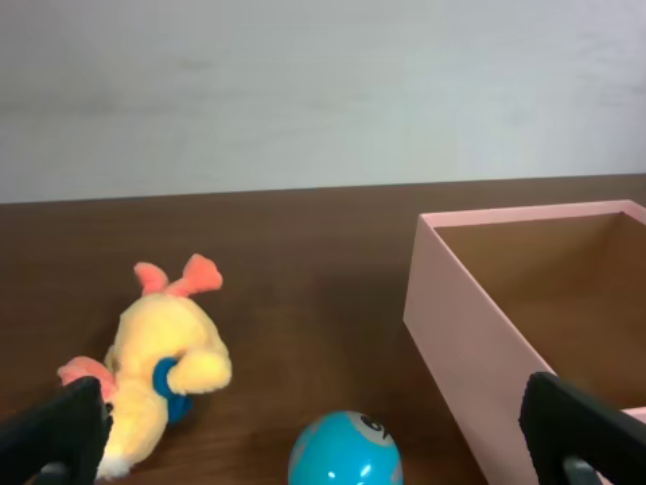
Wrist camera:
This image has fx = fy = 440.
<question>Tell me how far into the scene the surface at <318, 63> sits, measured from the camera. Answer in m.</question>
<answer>0.56 meters.</answer>
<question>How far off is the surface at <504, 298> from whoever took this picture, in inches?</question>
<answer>15 inches.</answer>
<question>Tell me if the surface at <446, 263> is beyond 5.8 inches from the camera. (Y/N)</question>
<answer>Y.</answer>
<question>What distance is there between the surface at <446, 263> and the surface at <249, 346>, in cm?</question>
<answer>17 centimeters.</answer>
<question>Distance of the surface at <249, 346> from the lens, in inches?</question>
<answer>14 inches.</answer>
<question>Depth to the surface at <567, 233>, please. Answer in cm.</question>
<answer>35 centimeters.</answer>
